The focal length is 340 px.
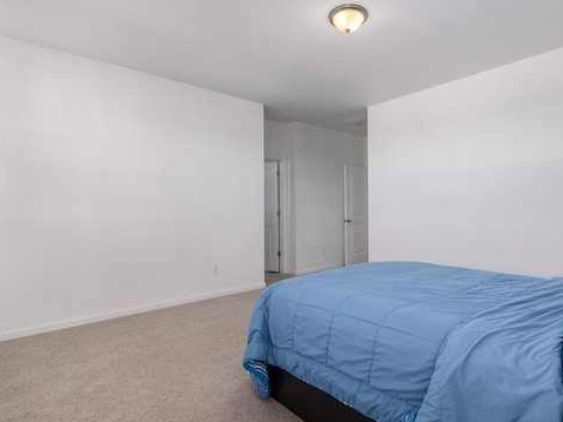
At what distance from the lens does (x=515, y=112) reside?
328 centimetres

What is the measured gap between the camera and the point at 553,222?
2.99 meters

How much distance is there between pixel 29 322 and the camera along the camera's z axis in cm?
334

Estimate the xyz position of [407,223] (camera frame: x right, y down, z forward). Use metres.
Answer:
(1.64, 0.17, 4.28)

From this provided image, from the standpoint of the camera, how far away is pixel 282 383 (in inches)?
76.0

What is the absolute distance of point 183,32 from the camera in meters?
3.00

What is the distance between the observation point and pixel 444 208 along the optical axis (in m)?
3.89

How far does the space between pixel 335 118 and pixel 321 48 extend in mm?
2427

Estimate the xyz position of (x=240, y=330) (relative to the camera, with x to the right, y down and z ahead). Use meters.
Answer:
(-0.36, 1.11, 3.21)

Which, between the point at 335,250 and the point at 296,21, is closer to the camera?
the point at 296,21

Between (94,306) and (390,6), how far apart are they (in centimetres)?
384

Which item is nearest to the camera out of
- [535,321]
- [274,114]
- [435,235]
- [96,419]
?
[535,321]

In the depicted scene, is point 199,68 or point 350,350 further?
point 199,68

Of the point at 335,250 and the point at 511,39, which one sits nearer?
the point at 511,39

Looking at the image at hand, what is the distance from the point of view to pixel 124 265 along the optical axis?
383 cm

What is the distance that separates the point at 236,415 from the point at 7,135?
3090mm

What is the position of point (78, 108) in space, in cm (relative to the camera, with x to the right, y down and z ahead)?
(-198, -101, 361)

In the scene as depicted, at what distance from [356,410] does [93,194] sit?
10.8ft

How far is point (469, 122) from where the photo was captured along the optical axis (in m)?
3.67

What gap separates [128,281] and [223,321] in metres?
1.17

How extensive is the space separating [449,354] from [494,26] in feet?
9.20

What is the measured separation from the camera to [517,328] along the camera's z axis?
121 centimetres

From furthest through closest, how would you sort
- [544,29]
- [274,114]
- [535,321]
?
[274,114] > [544,29] > [535,321]
